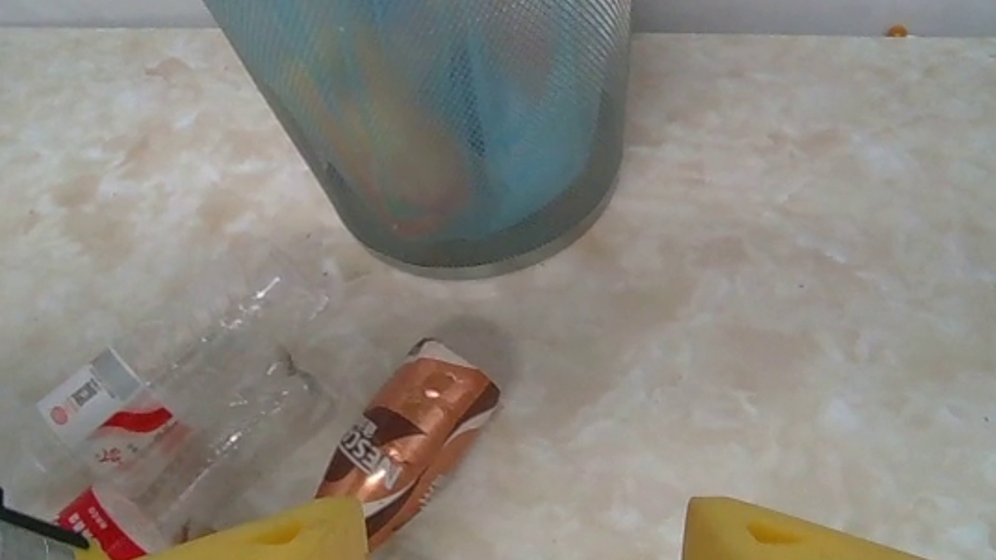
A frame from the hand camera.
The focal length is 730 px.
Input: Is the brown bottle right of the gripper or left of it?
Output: Left
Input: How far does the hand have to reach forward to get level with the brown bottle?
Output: 21.9 cm
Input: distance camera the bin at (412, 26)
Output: 30.5 cm
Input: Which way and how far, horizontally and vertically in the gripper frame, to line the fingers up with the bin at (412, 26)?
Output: Left: 4.5 cm, then up: 2.6 cm
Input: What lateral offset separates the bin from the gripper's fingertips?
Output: Left: 4.5 cm
